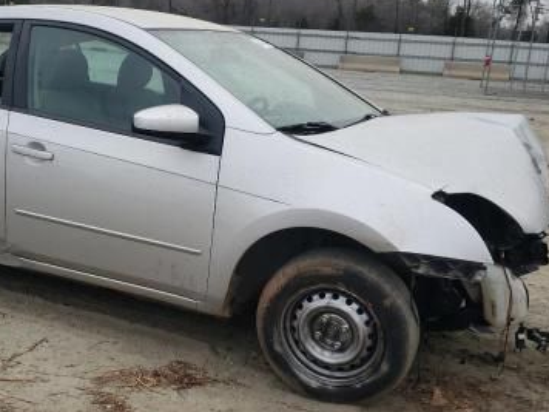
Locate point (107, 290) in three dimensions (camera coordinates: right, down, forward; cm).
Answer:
(-106, 54, 467)

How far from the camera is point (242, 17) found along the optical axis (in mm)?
62398

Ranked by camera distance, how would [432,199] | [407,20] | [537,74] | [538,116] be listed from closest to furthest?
[432,199] → [538,116] → [537,74] → [407,20]

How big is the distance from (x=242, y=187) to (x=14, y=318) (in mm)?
1678

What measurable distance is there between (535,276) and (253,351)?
2511 millimetres

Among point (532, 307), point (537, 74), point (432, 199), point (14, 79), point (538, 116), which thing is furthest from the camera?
point (537, 74)

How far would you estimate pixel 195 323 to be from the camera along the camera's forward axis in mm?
4341

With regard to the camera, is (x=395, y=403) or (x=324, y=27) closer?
(x=395, y=403)

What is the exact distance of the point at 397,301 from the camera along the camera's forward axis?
10.9 ft

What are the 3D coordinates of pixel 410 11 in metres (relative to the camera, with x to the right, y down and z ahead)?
(10.61, -15.24, 59.70)

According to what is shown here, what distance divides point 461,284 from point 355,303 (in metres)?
0.48

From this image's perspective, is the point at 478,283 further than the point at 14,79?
No

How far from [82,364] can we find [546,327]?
2772 millimetres

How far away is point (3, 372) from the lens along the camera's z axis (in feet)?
11.6

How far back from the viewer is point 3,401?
327 centimetres

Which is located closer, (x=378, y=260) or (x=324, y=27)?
(x=378, y=260)

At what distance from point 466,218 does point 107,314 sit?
2.11m

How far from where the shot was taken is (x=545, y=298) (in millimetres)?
5183

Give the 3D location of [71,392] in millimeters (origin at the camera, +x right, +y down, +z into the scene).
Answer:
(-946, 871, 3420)

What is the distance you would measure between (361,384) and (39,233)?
6.09ft

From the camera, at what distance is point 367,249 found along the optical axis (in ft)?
11.3

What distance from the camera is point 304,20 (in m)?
55.3

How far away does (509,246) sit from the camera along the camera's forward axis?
3504 mm
